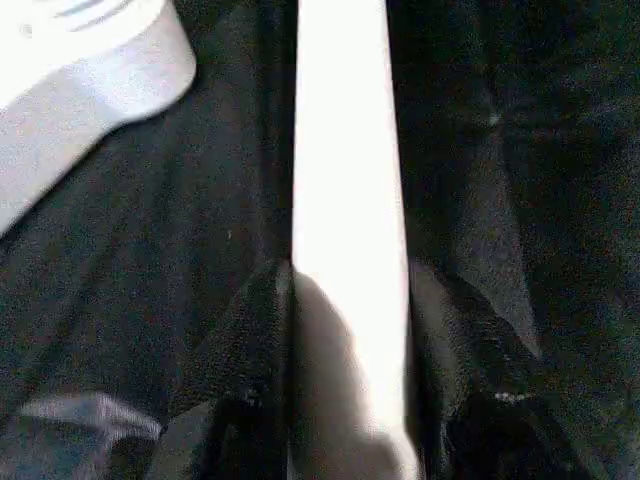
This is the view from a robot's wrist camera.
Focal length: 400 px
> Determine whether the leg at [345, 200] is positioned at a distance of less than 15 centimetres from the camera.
yes
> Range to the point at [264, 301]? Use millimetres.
~90 millimetres
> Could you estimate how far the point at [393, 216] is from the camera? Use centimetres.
~10.8 centimetres
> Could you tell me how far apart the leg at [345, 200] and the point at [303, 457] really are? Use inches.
~2.5 inches
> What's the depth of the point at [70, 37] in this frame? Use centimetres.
~17.0 centimetres
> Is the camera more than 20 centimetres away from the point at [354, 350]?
no
